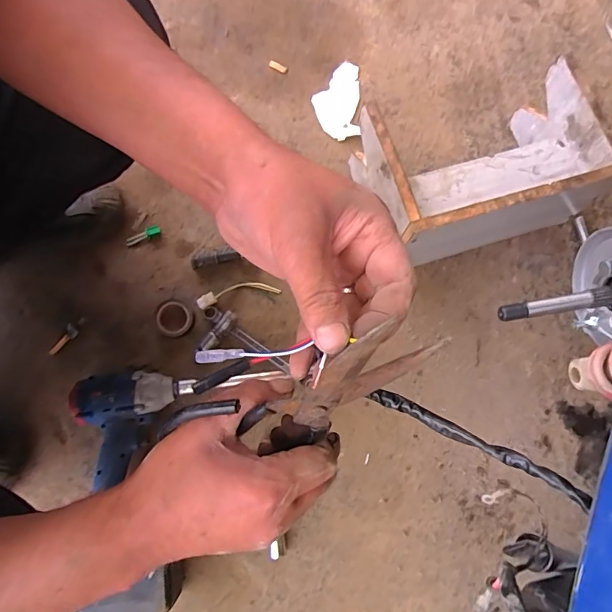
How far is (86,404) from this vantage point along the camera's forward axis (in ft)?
1.926

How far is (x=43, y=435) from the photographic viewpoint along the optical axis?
25.37 inches

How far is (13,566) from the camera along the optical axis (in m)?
0.256

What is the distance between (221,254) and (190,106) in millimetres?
422

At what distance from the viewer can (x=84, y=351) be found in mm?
664

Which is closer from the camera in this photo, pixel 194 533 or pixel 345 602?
pixel 194 533

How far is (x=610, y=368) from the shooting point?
1.013 feet

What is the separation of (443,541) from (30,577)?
530mm

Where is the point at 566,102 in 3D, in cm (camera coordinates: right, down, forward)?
(36.0, -28.1, 63.4)

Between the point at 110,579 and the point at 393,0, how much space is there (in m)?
0.926

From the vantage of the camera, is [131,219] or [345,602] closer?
[345,602]

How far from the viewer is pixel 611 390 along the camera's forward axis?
31.7cm

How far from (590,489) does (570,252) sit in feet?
1.146

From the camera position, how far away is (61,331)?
67.1cm

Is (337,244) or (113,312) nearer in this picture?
(337,244)

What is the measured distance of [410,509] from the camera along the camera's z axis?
63.3 cm

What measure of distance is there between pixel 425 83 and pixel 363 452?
60.9 centimetres

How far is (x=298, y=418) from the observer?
0.281 metres

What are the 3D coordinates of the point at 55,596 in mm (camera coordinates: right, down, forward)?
(-142, 165, 260)

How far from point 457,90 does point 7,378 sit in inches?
32.74

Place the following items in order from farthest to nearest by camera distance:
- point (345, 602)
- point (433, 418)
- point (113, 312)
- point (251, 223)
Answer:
point (113, 312) > point (345, 602) > point (433, 418) > point (251, 223)

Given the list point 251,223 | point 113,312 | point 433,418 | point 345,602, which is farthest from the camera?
point 113,312

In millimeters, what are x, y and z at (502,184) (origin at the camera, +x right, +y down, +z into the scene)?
(277, -172, 649)
